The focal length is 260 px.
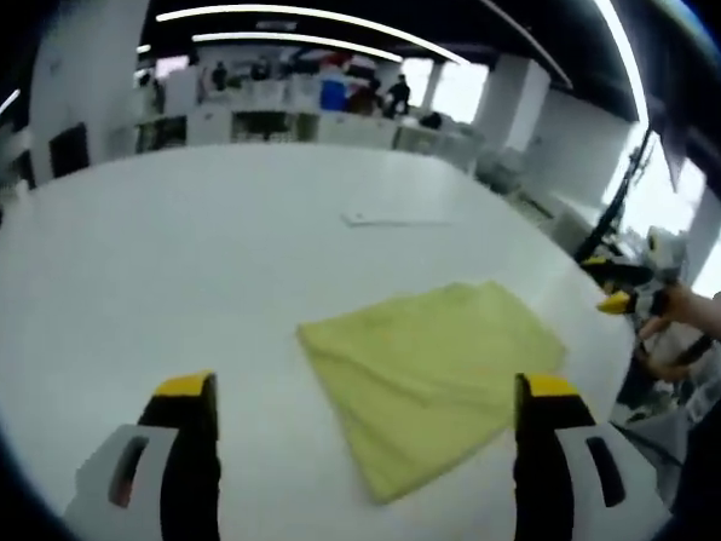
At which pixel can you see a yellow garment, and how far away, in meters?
(434, 373), 0.273 meters

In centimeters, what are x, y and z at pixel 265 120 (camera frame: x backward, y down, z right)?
(-256.6, -179.9, -114.8)

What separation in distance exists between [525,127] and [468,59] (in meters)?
2.447

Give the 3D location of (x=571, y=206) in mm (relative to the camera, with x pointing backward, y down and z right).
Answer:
(-1662, -568, 1872)

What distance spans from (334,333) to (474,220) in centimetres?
55.0

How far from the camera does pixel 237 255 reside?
361 mm

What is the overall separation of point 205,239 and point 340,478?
39.3 cm

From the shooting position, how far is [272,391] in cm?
22.5

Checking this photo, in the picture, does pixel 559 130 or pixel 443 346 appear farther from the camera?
pixel 559 130

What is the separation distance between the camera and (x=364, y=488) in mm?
167

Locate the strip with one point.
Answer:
[391, 217]

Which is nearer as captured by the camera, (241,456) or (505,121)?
(241,456)

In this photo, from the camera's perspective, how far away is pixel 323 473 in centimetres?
17.3

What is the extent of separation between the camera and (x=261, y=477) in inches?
6.15

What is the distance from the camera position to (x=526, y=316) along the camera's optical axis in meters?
0.379

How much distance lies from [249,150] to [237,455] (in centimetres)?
85.5

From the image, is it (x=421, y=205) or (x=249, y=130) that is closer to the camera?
(x=421, y=205)

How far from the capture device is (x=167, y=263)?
12.23 inches

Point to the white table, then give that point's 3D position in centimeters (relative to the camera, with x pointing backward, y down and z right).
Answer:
(185, 252), at (-33.8, -2.8, -27.6)

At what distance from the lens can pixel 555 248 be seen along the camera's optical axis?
0.689 m
